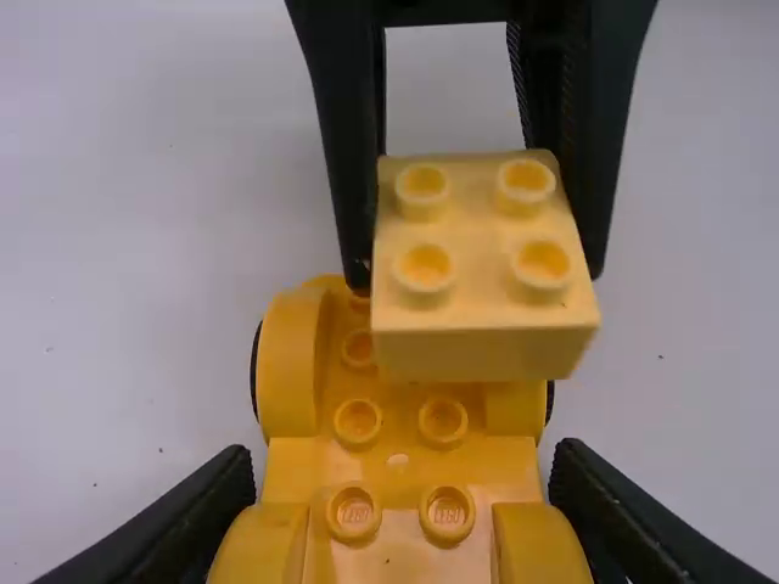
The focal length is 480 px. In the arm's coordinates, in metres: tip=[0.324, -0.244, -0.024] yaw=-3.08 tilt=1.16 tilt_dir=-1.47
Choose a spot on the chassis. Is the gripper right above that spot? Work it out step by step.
Chassis: at (398, 462)
Spot straight below the gripper: (402, 468)
Error right in the image ≈ 0.000 m
Error up in the image ≈ -0.001 m
Image right, in the arm's axes = (cos(yaw), sin(yaw)) = (cos(-3.08), sin(-3.08)) = (-0.998, -0.062)
Image up, in the arm's axes = (-sin(yaw), cos(yaw)) = (0.062, -0.998)
Move = error right × image right + error up × image up = 0.000 × (-0.998, -0.062) + (-0.001) × (0.062, -0.998) = (0.000, 0.001) m
Goal = tip + move = (0.324, -0.244) + (0.000, 0.001) = (0.324, -0.243) m
Length of the move = √(0.000² + 0.001²) = 0.001 m
Lined up (within 0.02 m)? 0.001 < 0.02, so yes
